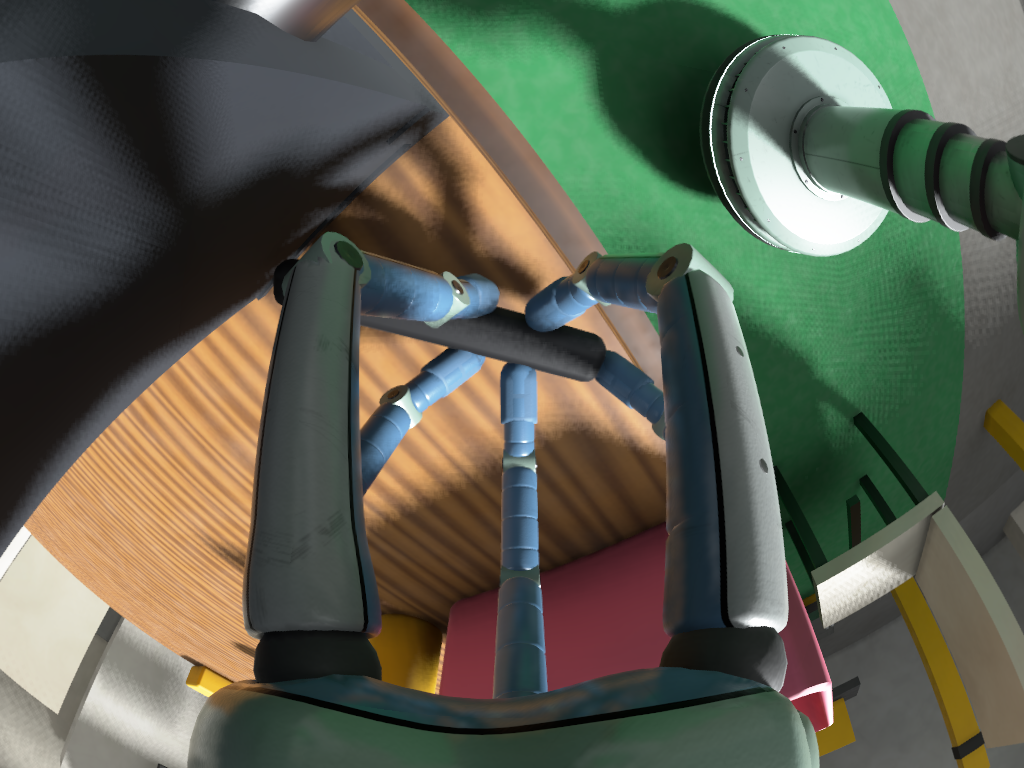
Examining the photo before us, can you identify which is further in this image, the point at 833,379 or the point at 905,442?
the point at 905,442

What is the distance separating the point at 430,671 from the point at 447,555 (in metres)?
0.154

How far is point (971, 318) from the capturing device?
0.904m

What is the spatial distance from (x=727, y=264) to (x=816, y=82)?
50.9 cm

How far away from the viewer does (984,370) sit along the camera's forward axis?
3.310 feet

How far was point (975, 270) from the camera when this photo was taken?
0.810 m

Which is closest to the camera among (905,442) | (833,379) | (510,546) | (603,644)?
(510,546)

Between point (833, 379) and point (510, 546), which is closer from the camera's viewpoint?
point (510, 546)

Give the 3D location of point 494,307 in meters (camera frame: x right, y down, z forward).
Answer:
(-0.007, -0.029, 0.157)

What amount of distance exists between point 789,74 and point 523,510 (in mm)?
793

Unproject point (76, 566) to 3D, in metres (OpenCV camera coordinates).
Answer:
(-1.023, 0.429, 0.552)

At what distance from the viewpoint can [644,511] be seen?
29.1 cm

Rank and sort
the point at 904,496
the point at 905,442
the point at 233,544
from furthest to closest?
1. the point at 904,496
2. the point at 905,442
3. the point at 233,544

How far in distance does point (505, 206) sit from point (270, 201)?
114 mm

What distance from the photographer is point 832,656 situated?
2.597 meters

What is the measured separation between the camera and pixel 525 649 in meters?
0.105

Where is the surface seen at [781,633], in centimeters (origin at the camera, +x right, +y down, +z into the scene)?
(15.1, 14.0, 17.7)

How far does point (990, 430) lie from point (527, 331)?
2.520m

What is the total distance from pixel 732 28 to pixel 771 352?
85.1cm

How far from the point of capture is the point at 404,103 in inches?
4.18

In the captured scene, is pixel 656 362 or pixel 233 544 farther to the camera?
pixel 233 544

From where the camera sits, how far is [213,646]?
0.605 metres

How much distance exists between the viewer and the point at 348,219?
18.8cm
